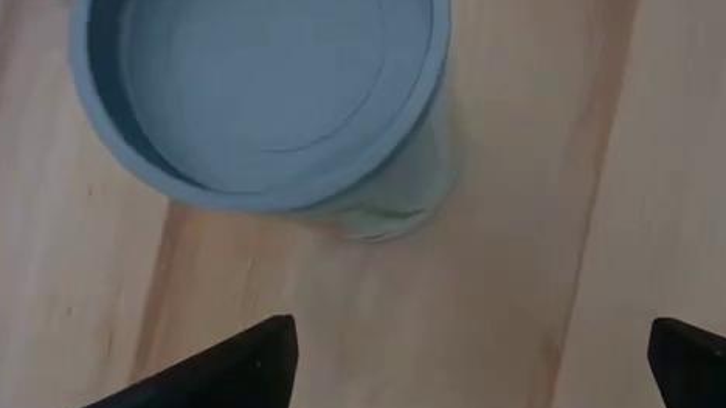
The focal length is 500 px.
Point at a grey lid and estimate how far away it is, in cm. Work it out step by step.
Pixel: (281, 64)
Opposite edges: (81, 91), (433, 91)
Size in pixels = 433 - 81 = 352 px
Actual size ~ 5.8 cm
Depth = focal length * actual size / size in pixels = 500 * 5.8 / 352 = 8.2 cm
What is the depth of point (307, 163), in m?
0.083
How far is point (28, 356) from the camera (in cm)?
17.0
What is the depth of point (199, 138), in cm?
8.6
